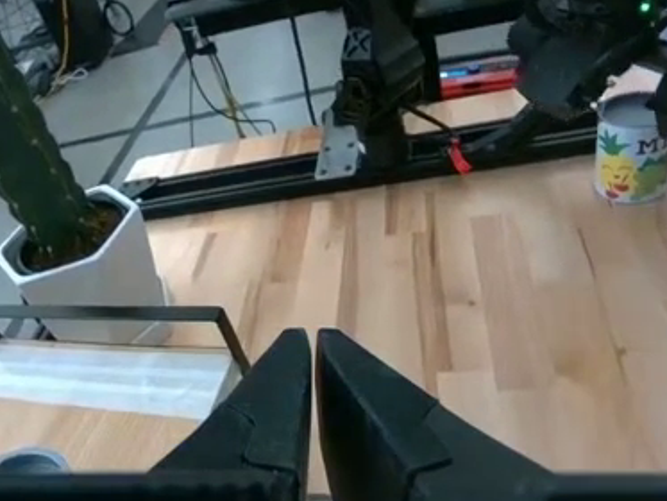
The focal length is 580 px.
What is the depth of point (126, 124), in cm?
344.3
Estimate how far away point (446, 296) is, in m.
0.53
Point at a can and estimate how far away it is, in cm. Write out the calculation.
Position in the image: (633, 149)
Edges: (632, 203), (638, 93)
Size in the image = √((638 - 632)² + (203 - 93)²) = 110 px
Real size ≈ 10.3 cm
Depth = focal length × real size / size in the image = 580 × 10.3 / 110 = 54.3 cm
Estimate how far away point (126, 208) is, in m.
0.55
